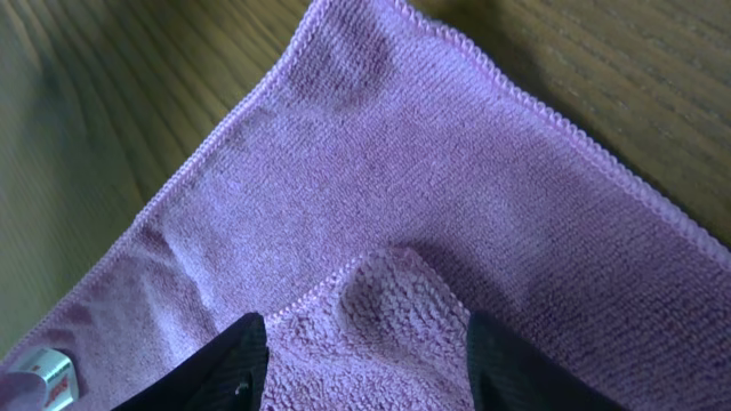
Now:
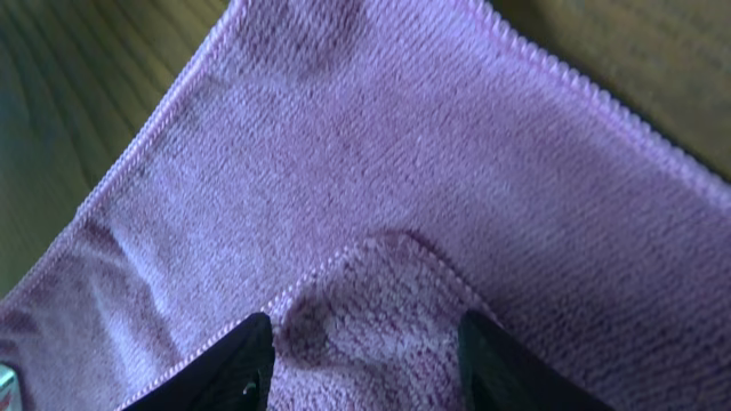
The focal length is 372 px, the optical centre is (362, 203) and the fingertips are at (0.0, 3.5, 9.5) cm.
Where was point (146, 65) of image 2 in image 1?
[196, 91]
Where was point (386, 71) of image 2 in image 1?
[406, 106]
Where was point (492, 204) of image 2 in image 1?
[493, 218]
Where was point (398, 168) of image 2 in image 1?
[415, 186]
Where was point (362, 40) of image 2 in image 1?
[387, 82]
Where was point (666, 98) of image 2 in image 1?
[632, 134]
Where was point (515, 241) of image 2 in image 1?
[511, 248]
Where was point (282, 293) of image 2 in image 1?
[309, 291]
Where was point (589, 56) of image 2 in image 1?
[573, 97]
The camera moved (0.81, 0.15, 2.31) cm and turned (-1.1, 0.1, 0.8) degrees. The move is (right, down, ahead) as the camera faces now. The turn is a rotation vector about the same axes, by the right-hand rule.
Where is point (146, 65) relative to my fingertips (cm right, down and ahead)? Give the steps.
In image 1: (196, 91)
Lens distortion: small
With the camera's turn undone = (196, 91) rotated by (1.1, -0.1, -0.8) degrees = (193, 85)
Disparity in x = 193 - 146 = 47 px
Pixels from centre = 193 - 362 = -169 px
Depth = (focal length * move right - pixels from centre * move ahead) / disparity = (372 * 0.81 - (-169) * 2.31) / 47 = (301.32 - (-390.39)) / 47 = 691.71 / 47 = 14.7 cm
Right of the camera = (x - centre x) * depth / focal length = (146 - 362) * 14.7 / 372 = -8.5 cm
Down from the camera = (y - centre y) * depth / focal length = (65 - 203) * 14.7 / 372 = -5.5 cm
From the fingertips = (right, down, depth) - fingertips = (-8.5, -5.5, 14.7) - (0.0, 3.5, 9.5) = (-8.5, -9.0, 5.2) cm
Is that point where the fingertips would close? no
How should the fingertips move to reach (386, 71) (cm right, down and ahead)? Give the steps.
In image 1: (406, 106)
Lens distortion: small
With the camera's turn undone = (406, 106) rotated by (1.1, -0.1, -0.8) degrees = (404, 98)
Disparity in y = 98 - 71 = 27 px
Pixels from centre = 98 - 203 = -105 px
Depth = (focal length * move down - pixels from centre * move ahead) / disparity = (372 * 0.15 - (-105) * 2.31) / 27 = (55.8 - (-242.55)) / 27 = 298.35 / 27 = 11.1 cm
Right of the camera = (x - centre x) * depth / focal length = (386 - 362) * 11.1 / 372 = 0.7 cm
Down from the camera = (y - centre y) * depth / focal length = (71 - 203) * 11.1 / 372 = -3.9 cm
From the fingertips = (right, down, depth) - fingertips = (0.7, -3.9, 11.1) - (0.0, 3.5, 9.5) = (0.7, -7.4, 1.6) cm
Is that point where the fingertips would close? no
